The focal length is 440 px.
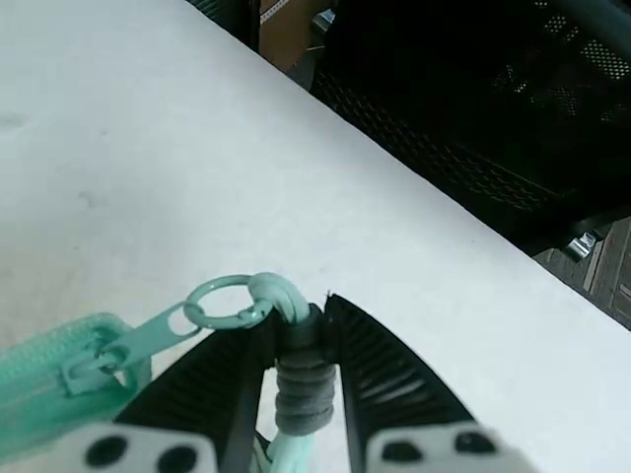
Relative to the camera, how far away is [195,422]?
0.277ft

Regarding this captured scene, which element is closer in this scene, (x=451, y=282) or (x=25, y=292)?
(x=25, y=292)

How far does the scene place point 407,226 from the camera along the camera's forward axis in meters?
0.426

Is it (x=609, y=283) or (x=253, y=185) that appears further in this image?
(x=609, y=283)

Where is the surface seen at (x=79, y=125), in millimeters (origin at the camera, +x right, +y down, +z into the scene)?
(-201, -91, 367)

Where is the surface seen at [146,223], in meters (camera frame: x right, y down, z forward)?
(-0.140, -0.011, 0.351)

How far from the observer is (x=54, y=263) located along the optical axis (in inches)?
12.55

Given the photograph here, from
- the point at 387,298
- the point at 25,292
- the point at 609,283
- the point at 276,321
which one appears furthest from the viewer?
the point at 609,283

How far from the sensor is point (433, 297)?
403 mm

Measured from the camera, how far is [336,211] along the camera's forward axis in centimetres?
40.8

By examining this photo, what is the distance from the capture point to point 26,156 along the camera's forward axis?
0.343m

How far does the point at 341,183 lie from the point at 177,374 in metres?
0.338

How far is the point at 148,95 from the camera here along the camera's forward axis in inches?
15.65

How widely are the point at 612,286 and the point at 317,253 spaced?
1332 mm

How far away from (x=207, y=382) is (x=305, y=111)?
382mm

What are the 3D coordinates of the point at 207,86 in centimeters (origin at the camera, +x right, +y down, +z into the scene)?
(-11.0, -14.2, 42.1)

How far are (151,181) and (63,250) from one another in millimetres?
84

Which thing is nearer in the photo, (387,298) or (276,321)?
(276,321)

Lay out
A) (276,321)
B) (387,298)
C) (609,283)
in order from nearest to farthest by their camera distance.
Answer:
(276,321), (387,298), (609,283)

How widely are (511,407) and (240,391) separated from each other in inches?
14.10

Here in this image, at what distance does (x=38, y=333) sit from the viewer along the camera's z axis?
0.298 metres

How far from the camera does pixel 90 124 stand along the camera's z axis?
14.56 inches

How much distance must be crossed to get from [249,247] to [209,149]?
0.326 feet
